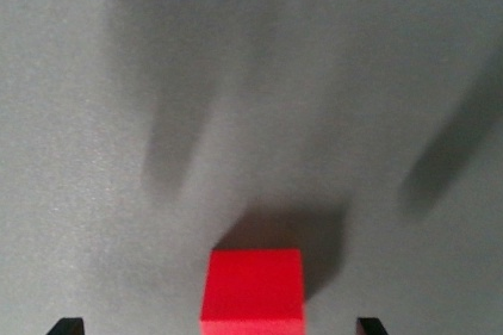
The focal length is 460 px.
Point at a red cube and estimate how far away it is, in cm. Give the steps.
Location: (253, 308)
Endpoints: (200, 315), (303, 315)
Span in pixels = 303 − 200 = 103 px
Actual span ≈ 3.3 cm
Depth = focal length × actual span ÷ span in pixels = 460 × 3.3 ÷ 103 = 14.7 cm
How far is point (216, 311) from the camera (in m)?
0.150
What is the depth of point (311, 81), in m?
0.137
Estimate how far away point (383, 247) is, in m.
0.168
